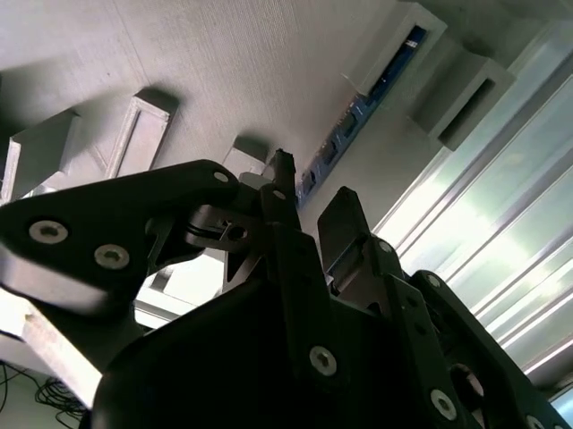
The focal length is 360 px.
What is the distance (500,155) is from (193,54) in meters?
0.159

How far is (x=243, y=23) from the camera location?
145mm

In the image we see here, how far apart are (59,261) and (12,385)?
194.1 cm

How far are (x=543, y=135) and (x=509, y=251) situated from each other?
0.075m

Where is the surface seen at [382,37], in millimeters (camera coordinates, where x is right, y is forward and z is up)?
(38, 137, 68)

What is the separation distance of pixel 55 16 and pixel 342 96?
12.4cm

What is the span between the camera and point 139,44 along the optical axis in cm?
14.9

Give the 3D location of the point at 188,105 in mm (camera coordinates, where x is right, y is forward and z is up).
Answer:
(-45, 163, 49)

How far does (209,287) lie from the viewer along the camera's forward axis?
233 mm

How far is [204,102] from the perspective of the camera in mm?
162

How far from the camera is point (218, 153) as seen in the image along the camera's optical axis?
0.576 ft

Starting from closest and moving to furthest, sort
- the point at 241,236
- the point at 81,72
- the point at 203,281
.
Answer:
the point at 241,236 < the point at 81,72 < the point at 203,281

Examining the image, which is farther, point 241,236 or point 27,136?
point 27,136

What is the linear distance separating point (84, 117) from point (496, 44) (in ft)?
0.615

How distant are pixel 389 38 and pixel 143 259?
11.6cm

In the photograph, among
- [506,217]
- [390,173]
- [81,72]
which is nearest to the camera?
[81,72]

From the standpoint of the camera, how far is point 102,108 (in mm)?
164

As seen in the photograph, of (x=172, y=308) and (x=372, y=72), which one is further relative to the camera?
(x=172, y=308)

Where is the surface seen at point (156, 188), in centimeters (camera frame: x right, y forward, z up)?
(-3.3, 9.1, 0.6)

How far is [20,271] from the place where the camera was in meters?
0.061

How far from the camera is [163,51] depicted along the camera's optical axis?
15.1cm

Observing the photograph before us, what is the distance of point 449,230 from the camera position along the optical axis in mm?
207

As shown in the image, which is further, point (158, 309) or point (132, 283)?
point (158, 309)
